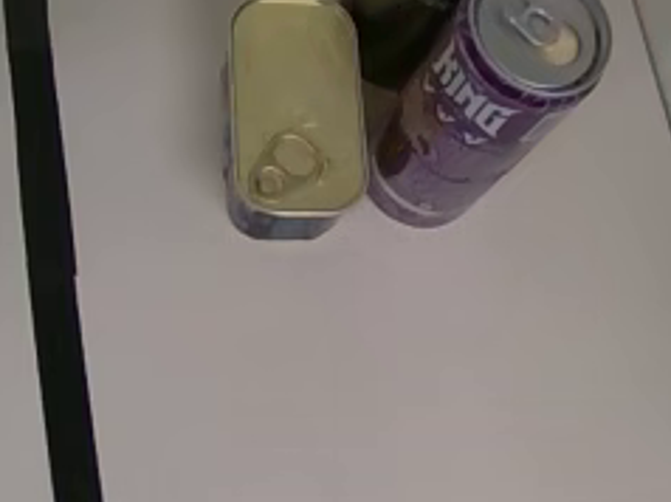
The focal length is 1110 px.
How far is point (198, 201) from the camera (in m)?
0.49
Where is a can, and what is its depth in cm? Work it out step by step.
Position in the image: (427, 164)
Edge pixels: (435, 47), (533, 145)
Apparent size = sqrt((533 - 435)^2 + (145 - 47)^2) = 139 px
Actual size ≈ 5.2 cm
Depth = focal length * actual size / apparent size = 1110 * 5.2 / 139 = 41.5 cm
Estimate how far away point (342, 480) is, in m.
0.46
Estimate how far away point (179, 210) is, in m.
0.49
